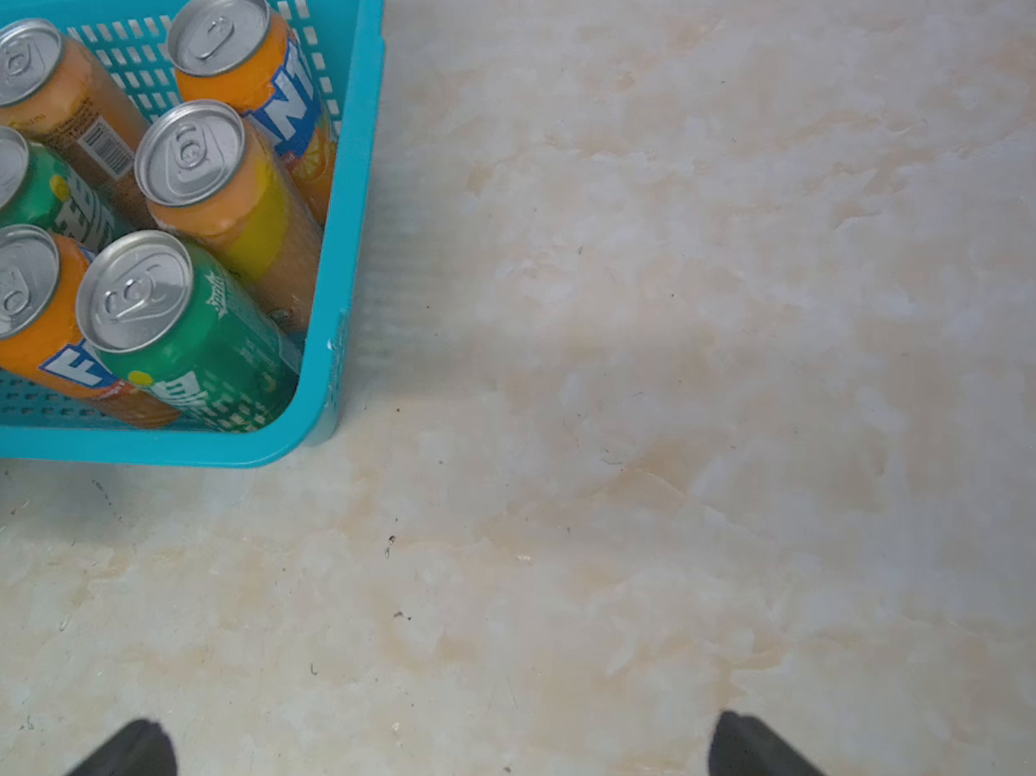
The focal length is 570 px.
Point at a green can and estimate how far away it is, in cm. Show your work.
Position in the image: (176, 327)
Edges: (139, 385), (240, 284)
Size in the image = sqrt((240 - 139)^2 + (385 - 284)^2) = 143 px
True size ≈ 5.8 cm
Depth = focal length * true size / size in the image = 570 * 5.8 / 143 = 23.1 cm
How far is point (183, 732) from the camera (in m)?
0.297
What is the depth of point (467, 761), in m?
0.269
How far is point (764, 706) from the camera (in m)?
0.253
